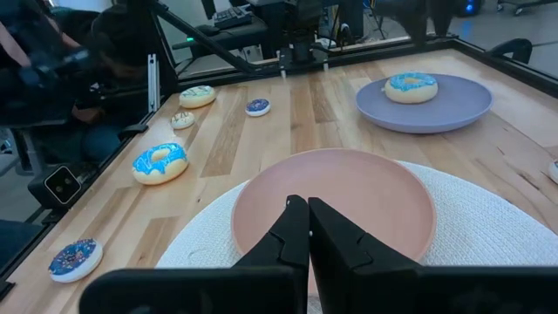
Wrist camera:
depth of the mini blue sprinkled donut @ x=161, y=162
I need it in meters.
0.406 meters
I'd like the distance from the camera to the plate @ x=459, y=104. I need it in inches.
17.3 inches
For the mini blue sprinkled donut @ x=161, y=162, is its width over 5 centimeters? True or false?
true
